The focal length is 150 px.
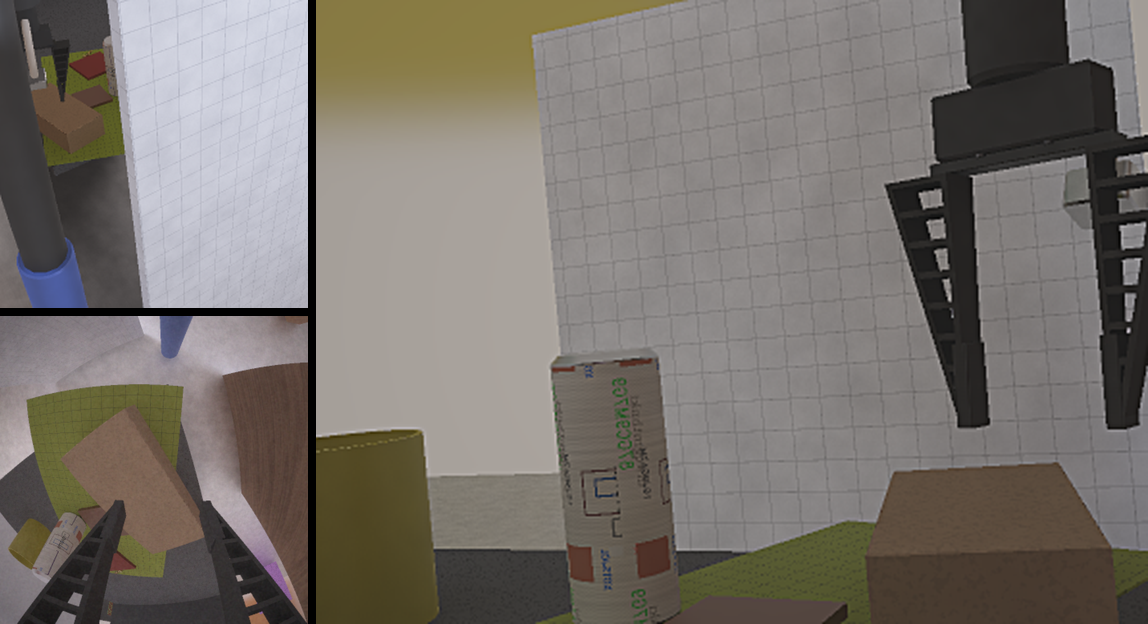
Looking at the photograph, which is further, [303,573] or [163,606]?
[163,606]

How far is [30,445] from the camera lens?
3.007 ft

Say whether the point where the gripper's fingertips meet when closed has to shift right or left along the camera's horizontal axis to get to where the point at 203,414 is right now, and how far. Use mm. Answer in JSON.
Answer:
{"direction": "right", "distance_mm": 262}

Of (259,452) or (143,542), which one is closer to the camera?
(143,542)

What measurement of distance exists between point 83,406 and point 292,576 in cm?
91.0

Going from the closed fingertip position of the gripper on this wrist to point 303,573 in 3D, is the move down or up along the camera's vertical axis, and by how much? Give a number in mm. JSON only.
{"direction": "down", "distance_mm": 368}

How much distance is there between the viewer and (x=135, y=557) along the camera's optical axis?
31.2 centimetres

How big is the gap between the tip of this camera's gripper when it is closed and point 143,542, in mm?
103

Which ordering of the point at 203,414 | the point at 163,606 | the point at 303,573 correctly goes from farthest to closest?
1. the point at 203,414
2. the point at 163,606
3. the point at 303,573

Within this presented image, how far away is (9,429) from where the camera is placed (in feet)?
2.80

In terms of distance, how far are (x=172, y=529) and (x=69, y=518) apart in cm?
18.0

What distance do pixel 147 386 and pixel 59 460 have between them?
16.4 cm

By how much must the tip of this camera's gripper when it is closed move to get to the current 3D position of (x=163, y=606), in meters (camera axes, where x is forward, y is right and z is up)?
(0.410, 0.022, -0.628)

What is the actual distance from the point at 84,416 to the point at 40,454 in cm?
10.7

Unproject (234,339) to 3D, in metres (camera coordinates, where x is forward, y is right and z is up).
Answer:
(0.550, 0.428, 0.727)

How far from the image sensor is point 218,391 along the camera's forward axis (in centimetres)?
71.2

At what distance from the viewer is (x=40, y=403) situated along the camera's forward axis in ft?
0.54

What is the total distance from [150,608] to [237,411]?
1097 millimetres

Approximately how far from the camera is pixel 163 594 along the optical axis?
45.6 centimetres

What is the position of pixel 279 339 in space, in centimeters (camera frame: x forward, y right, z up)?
(47.6, 76.6, 83.2)

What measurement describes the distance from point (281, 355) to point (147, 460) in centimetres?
114.0

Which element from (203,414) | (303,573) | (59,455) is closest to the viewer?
(59,455)

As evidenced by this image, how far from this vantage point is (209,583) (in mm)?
403

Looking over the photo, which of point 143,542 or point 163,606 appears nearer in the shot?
point 143,542

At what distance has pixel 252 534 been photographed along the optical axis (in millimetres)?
1265

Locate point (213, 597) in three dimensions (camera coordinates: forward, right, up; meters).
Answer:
(0.495, 0.256, -0.587)

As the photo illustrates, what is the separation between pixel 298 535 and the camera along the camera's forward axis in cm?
34.9
